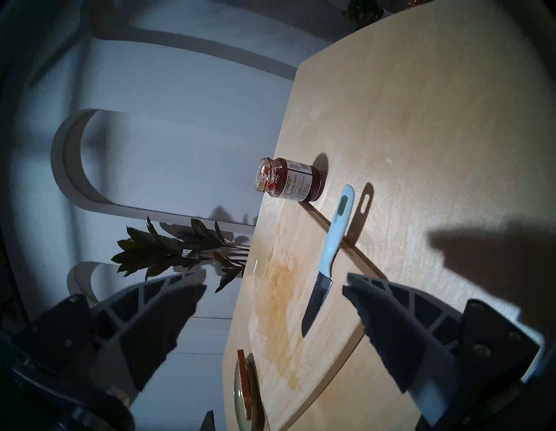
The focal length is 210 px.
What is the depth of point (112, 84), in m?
1.214
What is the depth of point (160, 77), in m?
1.283
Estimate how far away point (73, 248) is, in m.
1.571
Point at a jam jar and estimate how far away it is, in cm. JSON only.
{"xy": [284, 178], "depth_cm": 28.6}
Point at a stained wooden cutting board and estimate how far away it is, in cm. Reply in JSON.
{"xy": [296, 367], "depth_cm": 26.2}
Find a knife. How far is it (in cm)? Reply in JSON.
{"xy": [340, 219], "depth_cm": 21.5}
